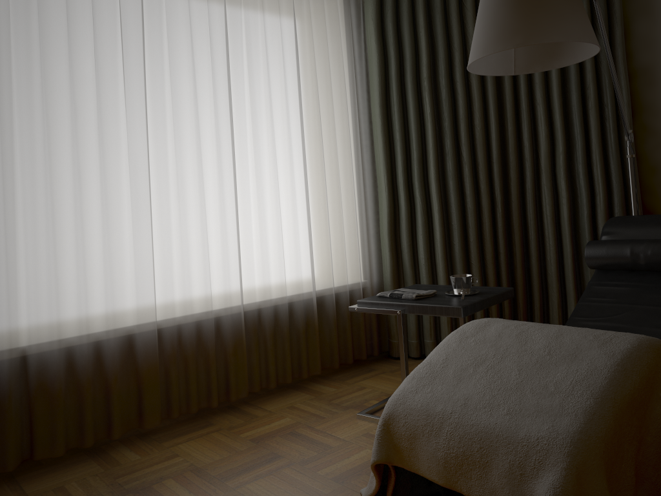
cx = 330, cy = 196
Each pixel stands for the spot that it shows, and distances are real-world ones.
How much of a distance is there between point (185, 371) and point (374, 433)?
2.99ft

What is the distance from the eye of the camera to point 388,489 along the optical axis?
1.69 m

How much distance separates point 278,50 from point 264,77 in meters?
0.19

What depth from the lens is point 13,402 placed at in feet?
7.04

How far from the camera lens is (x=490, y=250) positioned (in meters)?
3.38

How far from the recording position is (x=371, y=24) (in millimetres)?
3439

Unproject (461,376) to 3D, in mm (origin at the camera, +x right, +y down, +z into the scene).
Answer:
(381, 523, 1661)

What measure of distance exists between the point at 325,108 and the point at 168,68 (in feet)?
3.18

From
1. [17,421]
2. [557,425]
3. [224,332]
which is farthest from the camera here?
[224,332]

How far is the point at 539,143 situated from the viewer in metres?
3.42

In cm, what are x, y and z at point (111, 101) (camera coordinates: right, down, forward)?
(-96, -42, 249)

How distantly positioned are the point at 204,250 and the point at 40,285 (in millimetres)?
714

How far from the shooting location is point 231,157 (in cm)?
285

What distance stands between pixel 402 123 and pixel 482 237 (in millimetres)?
834

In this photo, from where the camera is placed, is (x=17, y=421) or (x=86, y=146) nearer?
(x=17, y=421)

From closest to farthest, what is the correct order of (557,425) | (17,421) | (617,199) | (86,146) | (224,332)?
(557,425), (17,421), (86,146), (224,332), (617,199)

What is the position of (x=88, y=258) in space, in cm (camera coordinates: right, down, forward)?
(-101, 26, 238)

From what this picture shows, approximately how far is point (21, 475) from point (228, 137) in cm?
165

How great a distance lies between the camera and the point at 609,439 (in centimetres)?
133

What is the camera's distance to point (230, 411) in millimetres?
2725

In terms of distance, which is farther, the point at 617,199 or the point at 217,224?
the point at 617,199

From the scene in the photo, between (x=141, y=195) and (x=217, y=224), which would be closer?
(x=141, y=195)

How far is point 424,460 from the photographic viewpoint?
1.55m
